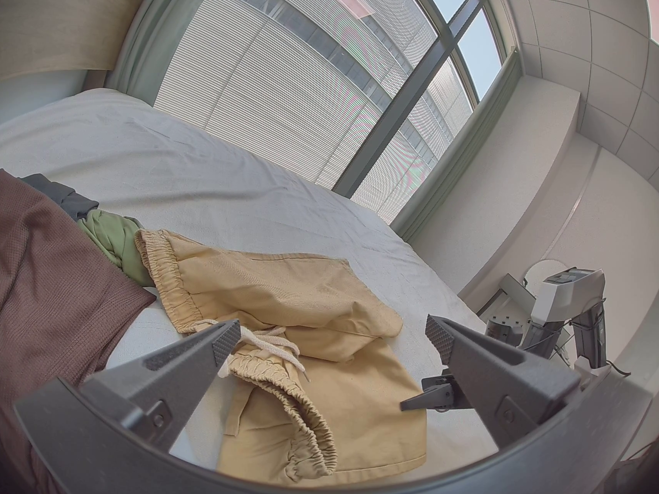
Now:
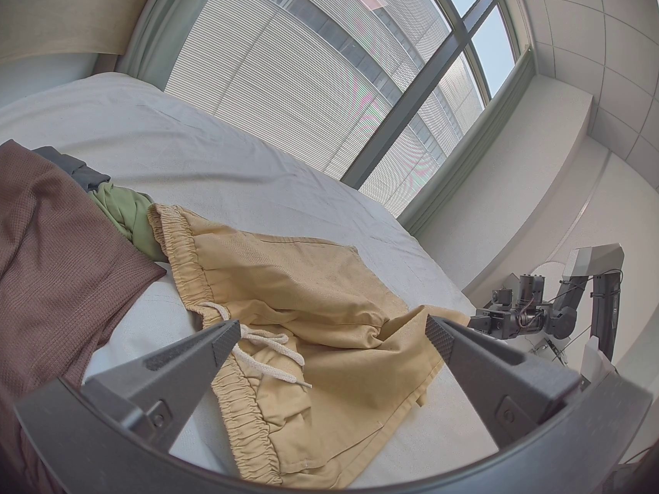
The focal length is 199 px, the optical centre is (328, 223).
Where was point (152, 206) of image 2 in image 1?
[138, 232]
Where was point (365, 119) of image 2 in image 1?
[356, 126]
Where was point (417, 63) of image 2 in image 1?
[406, 69]
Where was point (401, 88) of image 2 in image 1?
[390, 94]
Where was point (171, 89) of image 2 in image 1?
[161, 102]
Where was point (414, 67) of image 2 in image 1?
[402, 73]
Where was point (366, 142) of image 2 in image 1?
[357, 149]
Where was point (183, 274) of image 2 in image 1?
[171, 300]
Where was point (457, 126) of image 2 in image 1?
[447, 130]
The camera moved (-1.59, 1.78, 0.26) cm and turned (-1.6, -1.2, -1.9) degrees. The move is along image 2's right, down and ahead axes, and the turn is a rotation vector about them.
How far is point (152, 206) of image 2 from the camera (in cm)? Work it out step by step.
In image 1: (138, 232)
Lens distortion: too large to triangulate
Depth by eye ≈ 17.5 cm
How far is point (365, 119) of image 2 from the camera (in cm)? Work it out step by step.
In image 1: (356, 126)
Lens distortion: too large to triangulate
Depth by eye ≈ 124.0 cm
